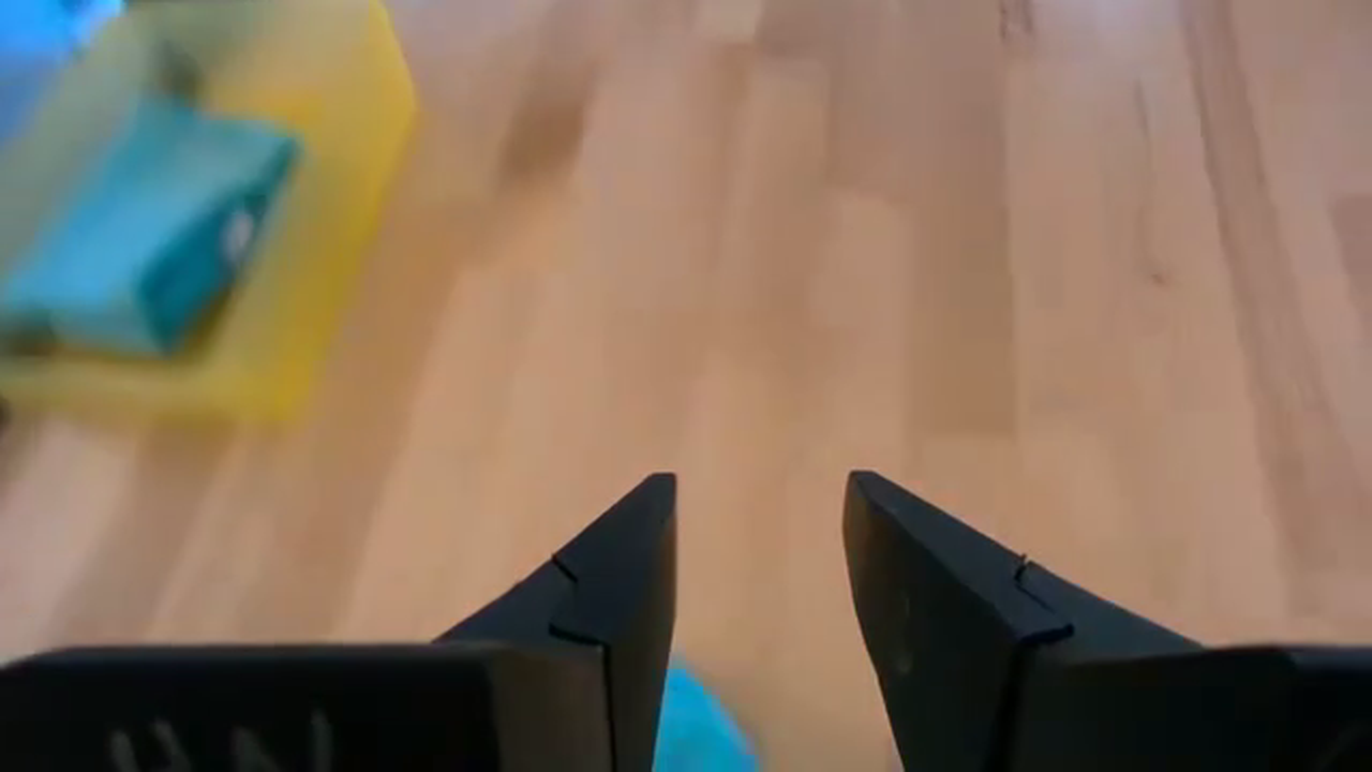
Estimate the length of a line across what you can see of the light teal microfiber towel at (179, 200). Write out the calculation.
Actual span ≈ 15.4 cm
Opposite edges: (69, 343), (241, 121)
Apparent span = √((241 − 69)² + (343 − 121)²) = 281 px
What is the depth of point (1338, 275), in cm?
30.3
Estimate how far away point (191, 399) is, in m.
0.35
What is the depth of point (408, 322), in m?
0.36
